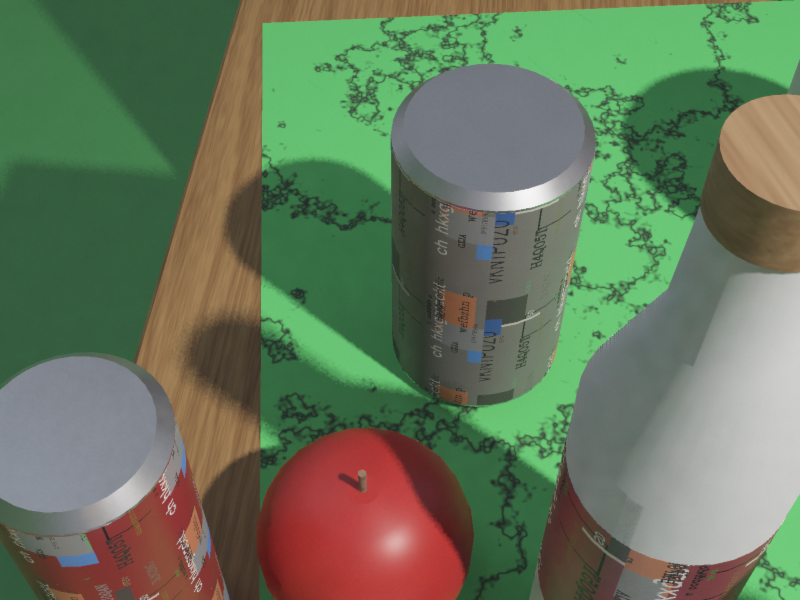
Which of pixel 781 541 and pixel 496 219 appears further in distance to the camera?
pixel 781 541

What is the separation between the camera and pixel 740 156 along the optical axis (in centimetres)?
21.2

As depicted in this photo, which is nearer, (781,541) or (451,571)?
(451,571)

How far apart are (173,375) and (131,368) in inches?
6.24

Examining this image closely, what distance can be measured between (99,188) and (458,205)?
41.23 inches

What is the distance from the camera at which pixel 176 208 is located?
131.4cm

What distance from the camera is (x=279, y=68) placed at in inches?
22.24

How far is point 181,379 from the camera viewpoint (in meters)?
0.458

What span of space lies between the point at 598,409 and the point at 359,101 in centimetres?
30.7

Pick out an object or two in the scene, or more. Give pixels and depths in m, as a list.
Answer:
- can (485,228): 0.361 m

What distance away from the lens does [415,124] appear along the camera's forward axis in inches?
14.58

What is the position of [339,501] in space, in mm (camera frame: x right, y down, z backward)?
(-18, 62, -354)

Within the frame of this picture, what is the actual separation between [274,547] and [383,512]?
1.45 inches

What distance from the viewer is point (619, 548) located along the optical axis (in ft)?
0.966

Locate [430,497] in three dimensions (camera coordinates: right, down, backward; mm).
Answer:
(9, 61, -359)

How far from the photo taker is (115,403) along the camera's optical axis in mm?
295

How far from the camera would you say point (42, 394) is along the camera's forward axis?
0.972 feet

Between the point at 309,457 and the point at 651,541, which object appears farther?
the point at 309,457
